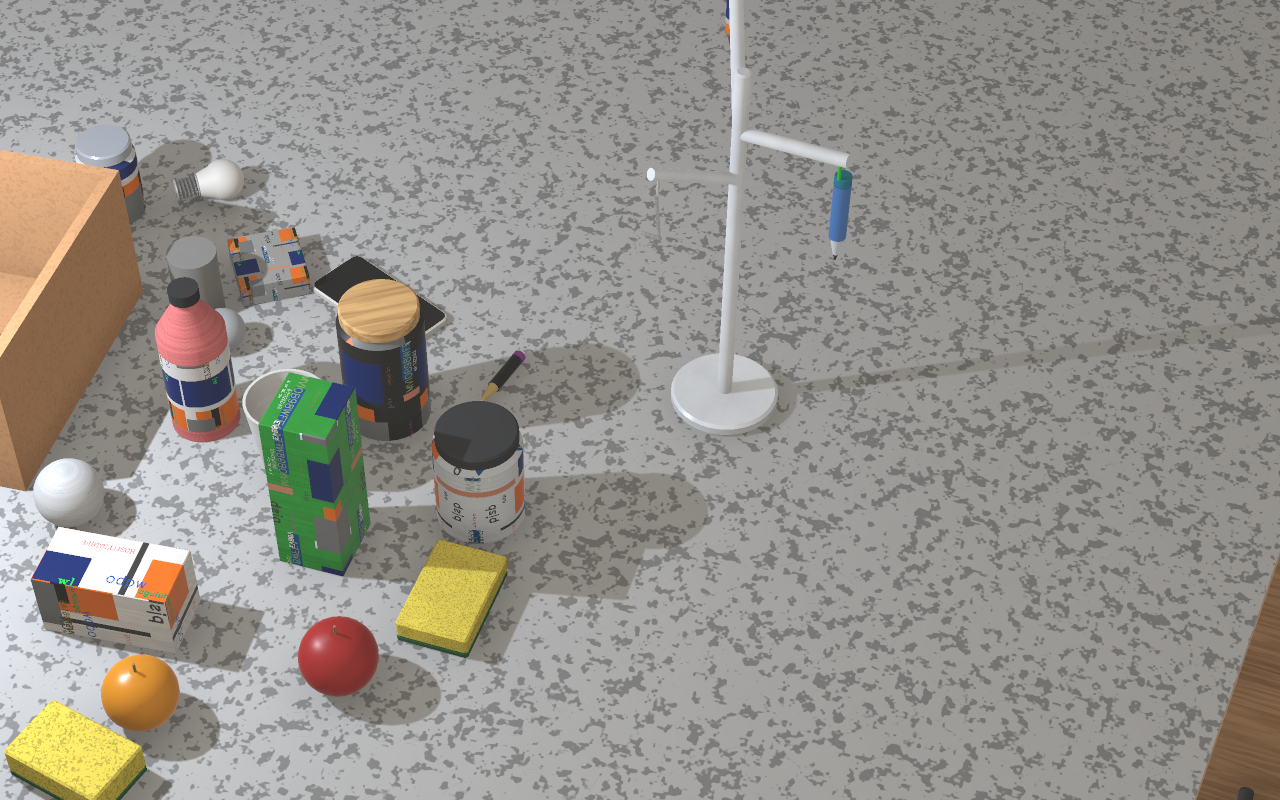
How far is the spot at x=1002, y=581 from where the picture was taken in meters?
2.1 metres
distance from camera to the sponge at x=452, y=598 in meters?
2.1 metres
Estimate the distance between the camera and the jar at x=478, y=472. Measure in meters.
2.1 metres
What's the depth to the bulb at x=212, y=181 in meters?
2.5 metres
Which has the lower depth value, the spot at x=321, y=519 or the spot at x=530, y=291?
The spot at x=321, y=519
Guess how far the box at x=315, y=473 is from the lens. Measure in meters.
2.0 metres
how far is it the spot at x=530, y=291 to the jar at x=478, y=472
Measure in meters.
0.4 metres
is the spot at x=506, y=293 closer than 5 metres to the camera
Yes
